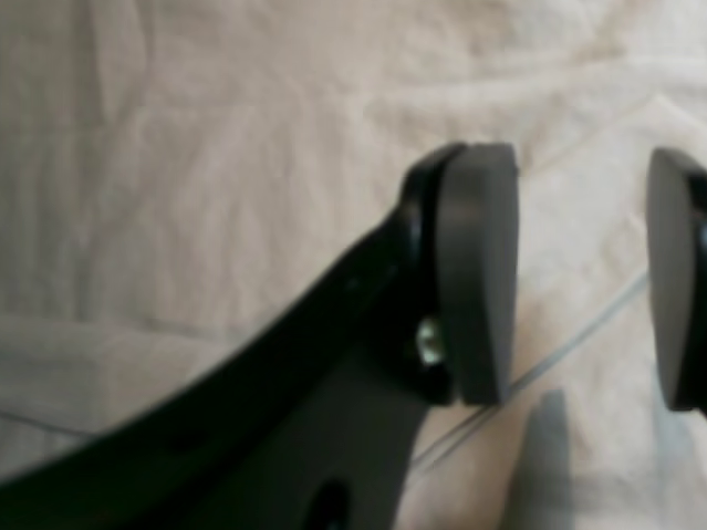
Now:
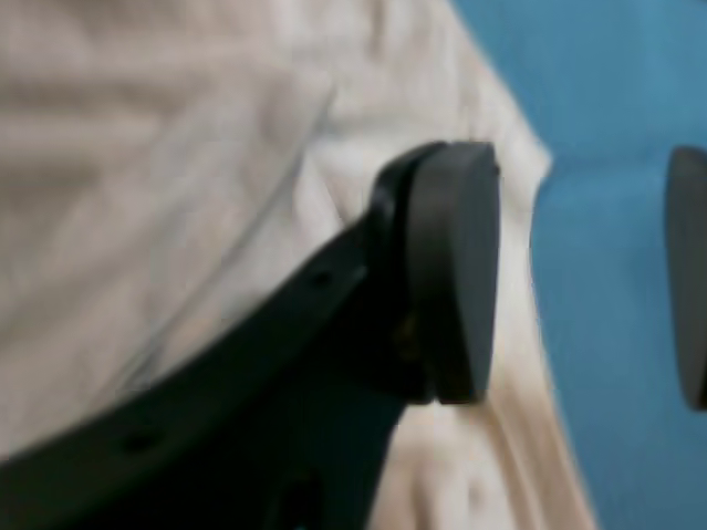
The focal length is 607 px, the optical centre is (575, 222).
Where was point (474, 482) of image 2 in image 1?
out of view
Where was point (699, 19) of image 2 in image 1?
out of view
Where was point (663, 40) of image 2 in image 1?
out of view
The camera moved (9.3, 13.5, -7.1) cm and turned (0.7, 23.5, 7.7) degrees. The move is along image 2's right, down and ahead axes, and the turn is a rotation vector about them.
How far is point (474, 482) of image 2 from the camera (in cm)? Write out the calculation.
Same point in image 1: out of view, so can't triangulate
Depth by eye: about 20.9 cm
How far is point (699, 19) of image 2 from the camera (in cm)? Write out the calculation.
Same point in image 1: out of view, so can't triangulate
Depth by eye: about 25.9 cm
